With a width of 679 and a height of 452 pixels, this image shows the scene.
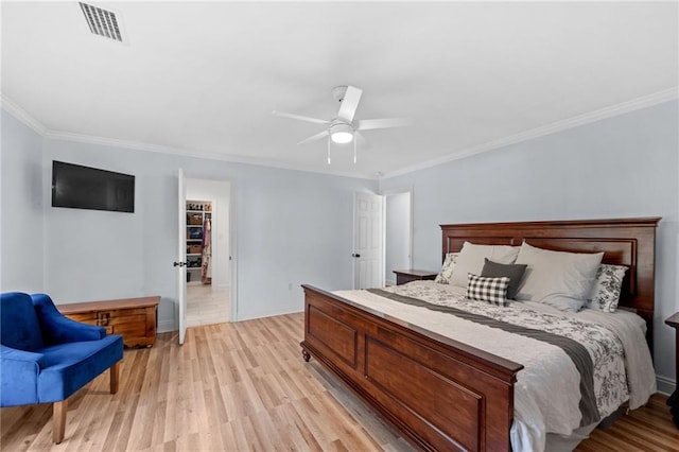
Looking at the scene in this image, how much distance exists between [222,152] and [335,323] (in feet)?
9.94

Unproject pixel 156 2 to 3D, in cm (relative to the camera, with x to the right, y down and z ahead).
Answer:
(-92, -112, 148)

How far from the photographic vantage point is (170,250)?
4070 millimetres

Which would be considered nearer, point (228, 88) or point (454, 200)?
point (228, 88)

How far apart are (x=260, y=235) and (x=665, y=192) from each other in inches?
180

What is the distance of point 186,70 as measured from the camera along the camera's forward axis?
6.93 ft

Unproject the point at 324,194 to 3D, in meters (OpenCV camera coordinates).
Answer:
(-0.27, -0.56, 5.26)

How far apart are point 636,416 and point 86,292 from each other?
5.48 meters

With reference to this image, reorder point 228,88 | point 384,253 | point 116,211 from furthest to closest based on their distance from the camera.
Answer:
1. point 384,253
2. point 116,211
3. point 228,88

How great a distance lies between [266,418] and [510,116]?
11.2ft

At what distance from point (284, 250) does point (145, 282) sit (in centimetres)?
195

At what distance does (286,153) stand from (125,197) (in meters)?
2.13

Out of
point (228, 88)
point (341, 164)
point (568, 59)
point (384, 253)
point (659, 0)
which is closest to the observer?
point (659, 0)

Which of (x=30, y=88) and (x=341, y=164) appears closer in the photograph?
(x=30, y=88)

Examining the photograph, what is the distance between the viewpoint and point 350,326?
239cm

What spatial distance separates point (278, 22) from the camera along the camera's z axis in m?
1.62

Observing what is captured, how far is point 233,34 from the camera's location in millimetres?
1717

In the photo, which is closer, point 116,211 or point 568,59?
point 568,59

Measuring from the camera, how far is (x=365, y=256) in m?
5.77

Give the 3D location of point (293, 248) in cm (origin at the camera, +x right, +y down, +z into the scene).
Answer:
(-77, 38, 496)

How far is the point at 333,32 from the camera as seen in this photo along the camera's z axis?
1.69 m

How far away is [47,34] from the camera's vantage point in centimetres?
174

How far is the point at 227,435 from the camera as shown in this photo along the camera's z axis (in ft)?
6.43
